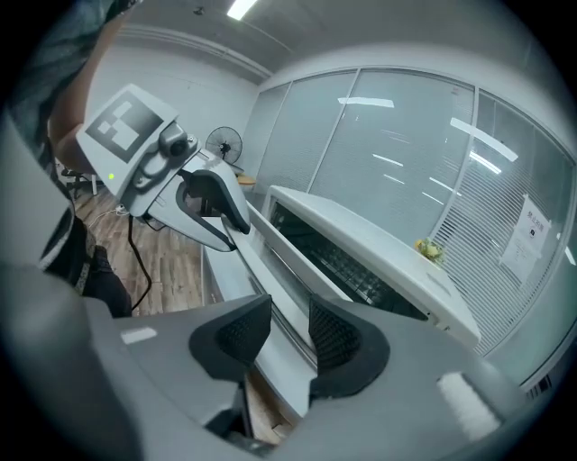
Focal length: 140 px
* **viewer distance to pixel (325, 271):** 0.419m
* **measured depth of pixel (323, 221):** 0.197m
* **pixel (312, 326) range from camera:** 0.097m
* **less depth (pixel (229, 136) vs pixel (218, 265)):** Pixel (218, 265)
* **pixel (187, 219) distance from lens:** 0.119m
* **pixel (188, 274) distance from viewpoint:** 1.005m
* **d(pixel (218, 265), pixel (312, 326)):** 0.364m
